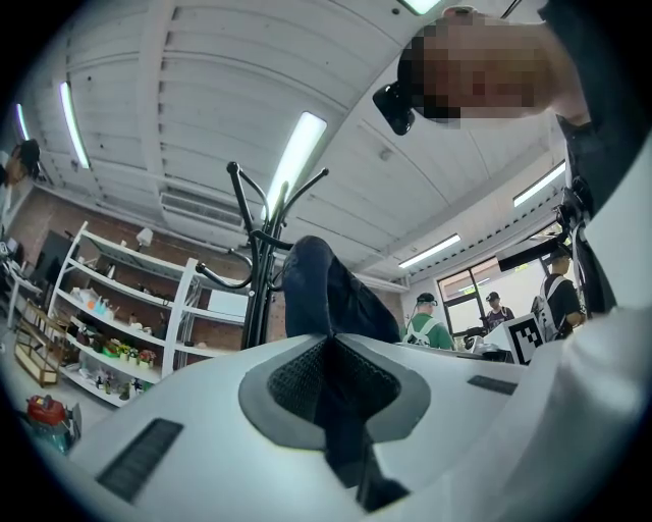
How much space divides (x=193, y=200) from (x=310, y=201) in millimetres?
1562

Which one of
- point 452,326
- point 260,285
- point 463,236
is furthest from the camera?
point 452,326

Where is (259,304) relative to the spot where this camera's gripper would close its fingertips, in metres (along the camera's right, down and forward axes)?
(-0.147, 0.036, 0.174)

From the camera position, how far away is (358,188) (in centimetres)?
175.1

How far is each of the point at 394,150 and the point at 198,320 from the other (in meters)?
3.158

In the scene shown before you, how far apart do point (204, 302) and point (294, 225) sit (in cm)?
177.9

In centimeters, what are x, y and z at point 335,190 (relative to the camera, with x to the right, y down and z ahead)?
(7.7, -84.2, 178.1)

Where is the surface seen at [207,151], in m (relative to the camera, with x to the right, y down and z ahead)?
(-1.331, -1.179, 1.212)

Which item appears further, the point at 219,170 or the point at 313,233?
the point at 313,233

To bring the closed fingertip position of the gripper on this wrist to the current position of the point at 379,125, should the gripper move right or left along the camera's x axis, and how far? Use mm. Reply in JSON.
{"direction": "right", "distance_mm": 448}

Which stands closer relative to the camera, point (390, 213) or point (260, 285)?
point (260, 285)

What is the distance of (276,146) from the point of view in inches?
50.73

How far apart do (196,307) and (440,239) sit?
4.226 m

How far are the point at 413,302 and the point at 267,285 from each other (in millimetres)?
4603

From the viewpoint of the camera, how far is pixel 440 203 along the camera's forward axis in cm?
185.6

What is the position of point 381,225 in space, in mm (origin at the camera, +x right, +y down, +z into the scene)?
(825, -529, 2340)

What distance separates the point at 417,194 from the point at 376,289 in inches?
106.49

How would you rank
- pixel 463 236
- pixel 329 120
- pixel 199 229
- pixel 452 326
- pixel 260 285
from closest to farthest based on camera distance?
pixel 260 285
pixel 329 120
pixel 199 229
pixel 463 236
pixel 452 326

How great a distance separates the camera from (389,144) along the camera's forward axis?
1250mm

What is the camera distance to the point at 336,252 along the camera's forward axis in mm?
3063

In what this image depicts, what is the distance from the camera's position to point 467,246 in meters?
2.793

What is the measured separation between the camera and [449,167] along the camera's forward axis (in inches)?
53.61

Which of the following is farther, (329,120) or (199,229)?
(199,229)

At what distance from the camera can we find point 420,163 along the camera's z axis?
4.572 ft

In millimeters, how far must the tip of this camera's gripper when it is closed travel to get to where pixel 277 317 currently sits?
2561

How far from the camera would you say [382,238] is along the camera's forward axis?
2.626m

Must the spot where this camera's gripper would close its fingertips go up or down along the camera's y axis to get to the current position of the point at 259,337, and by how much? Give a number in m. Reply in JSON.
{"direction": "down", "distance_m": 0.098}
